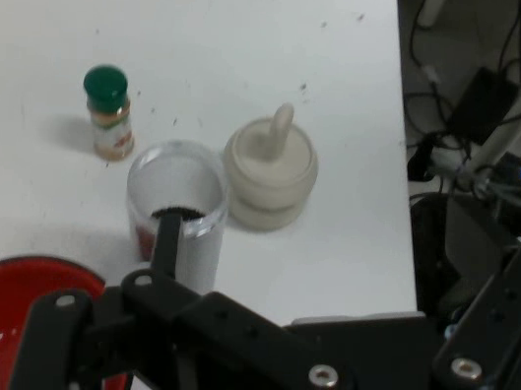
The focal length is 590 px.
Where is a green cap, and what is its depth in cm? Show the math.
Location: (105, 82)
Edges: (105, 65), (105, 112)
Size in pixels = 112 - 65 = 47 px
Physical size ≈ 4.0 cm
Depth = focal length * physical size / size in pixels = 590 * 4.0 / 47 = 50.2 cm
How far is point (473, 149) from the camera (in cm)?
126.7
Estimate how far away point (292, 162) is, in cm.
48.9
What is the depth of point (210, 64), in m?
0.65
